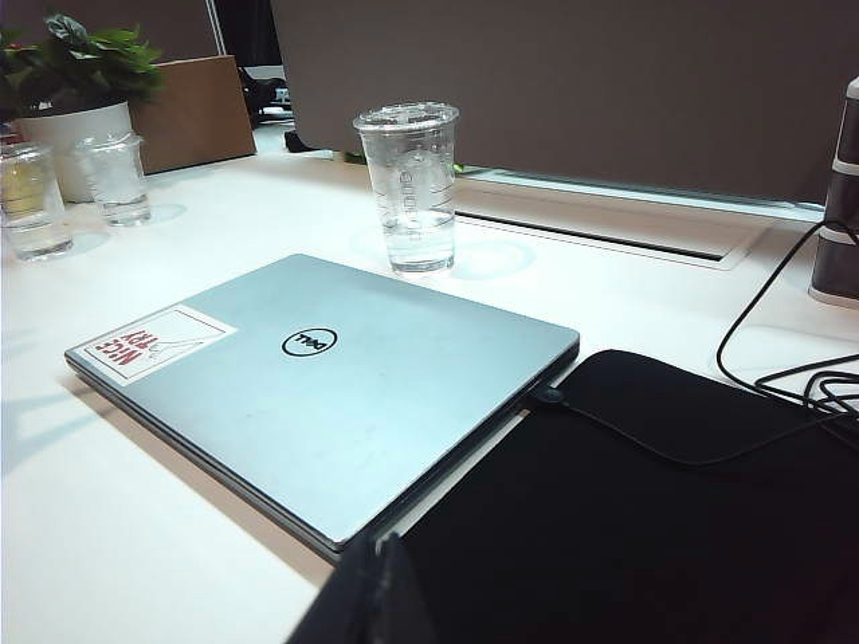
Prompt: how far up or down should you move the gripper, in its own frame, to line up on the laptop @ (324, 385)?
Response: You'd move 160mm down.

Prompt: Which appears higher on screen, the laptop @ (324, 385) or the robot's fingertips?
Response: In the image, the laptop @ (324, 385) appears higher than the robot's fingertips.

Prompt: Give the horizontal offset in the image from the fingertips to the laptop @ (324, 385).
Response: Best guess: 69mm left.

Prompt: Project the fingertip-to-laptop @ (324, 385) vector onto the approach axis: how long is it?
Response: That'd be 250mm.

